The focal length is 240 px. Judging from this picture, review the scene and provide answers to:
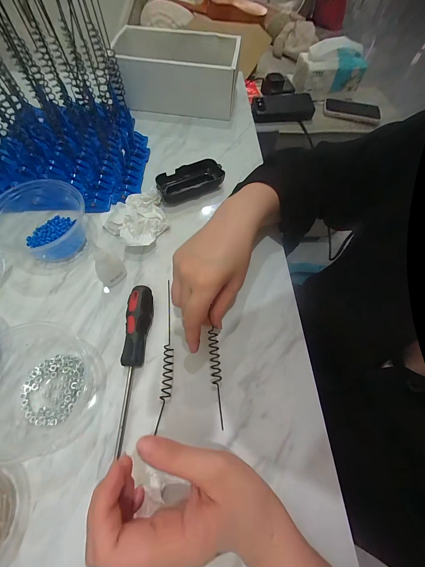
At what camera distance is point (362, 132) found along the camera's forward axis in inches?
24.18

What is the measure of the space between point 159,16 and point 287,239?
112.8 cm

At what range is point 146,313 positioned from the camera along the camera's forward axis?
0.286 meters

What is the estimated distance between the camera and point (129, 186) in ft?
1.264

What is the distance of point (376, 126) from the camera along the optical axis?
0.603 metres

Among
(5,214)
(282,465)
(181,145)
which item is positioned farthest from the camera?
(181,145)

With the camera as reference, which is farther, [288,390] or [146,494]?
[288,390]

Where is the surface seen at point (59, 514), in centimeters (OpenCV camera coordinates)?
(-14.4, 21.6, 22.3)

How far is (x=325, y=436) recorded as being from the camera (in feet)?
0.834

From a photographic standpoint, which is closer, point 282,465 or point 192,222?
point 282,465

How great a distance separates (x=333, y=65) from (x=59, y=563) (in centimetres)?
94.1

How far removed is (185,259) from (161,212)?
15.6 centimetres

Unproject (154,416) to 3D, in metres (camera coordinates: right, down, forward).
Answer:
(-0.061, 0.140, 0.251)

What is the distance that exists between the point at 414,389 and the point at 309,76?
2.306 ft

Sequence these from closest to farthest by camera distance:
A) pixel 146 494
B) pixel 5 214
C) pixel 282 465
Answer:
pixel 146 494
pixel 282 465
pixel 5 214

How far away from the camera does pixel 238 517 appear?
162 millimetres

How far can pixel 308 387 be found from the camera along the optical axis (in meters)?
0.276

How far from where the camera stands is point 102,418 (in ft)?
0.833

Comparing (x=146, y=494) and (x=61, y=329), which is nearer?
(x=146, y=494)

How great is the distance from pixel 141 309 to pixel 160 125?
15.58 inches

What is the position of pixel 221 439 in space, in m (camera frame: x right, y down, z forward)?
(0.010, 0.164, 0.251)

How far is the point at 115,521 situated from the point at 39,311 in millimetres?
254

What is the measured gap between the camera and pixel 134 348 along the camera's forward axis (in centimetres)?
26.6
